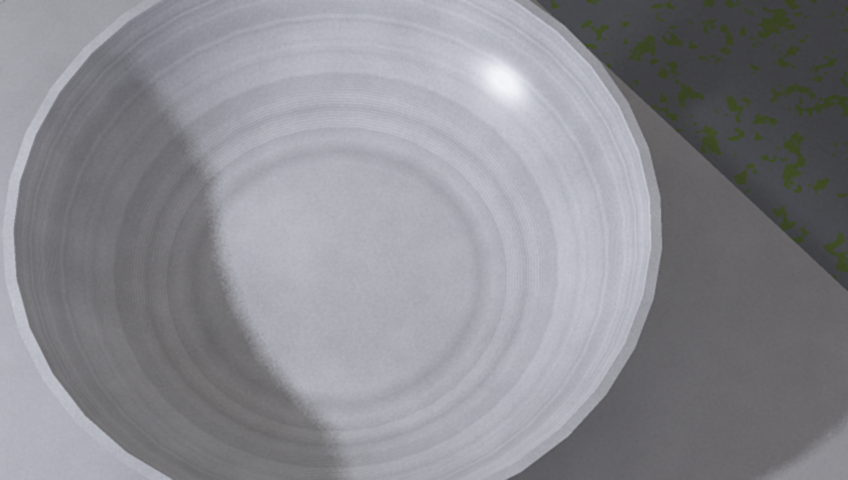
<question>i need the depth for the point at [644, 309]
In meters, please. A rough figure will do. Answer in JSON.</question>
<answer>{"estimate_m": 0.55}</answer>
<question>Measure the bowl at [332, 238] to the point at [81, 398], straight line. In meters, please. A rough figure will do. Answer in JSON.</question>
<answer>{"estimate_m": 0.10}</answer>
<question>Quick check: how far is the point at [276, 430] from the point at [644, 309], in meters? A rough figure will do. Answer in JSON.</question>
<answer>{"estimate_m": 0.11}</answer>
